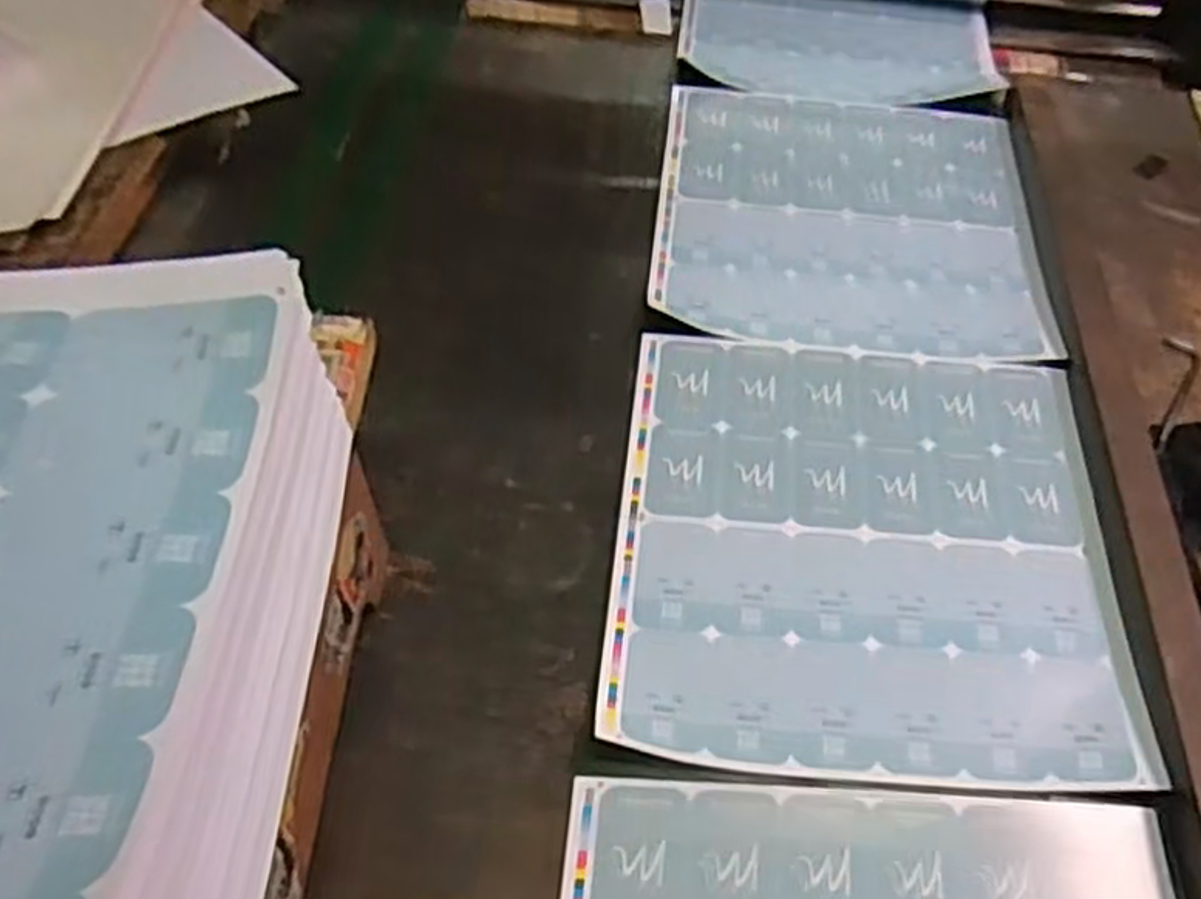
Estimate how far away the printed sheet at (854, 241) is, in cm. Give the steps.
Edges: (646, 291), (1058, 330)
True size ≈ 39.7 cm
Apparent size = √((1058 − 646)² + (330 − 291)²) = 414 px
Focal length ≈ 1030 px
Distance = focal length × true size / apparent size = 1030 × 39.7 / 414 = 98.8 cm
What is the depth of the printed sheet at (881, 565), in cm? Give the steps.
Edges: (595, 707), (1147, 707)
True size ≈ 40.3 cm
Apparent size = 1147 − 595 = 552 px
Distance = focal length × true size / apparent size = 1030 × 40.3 / 552 = 75.2 cm
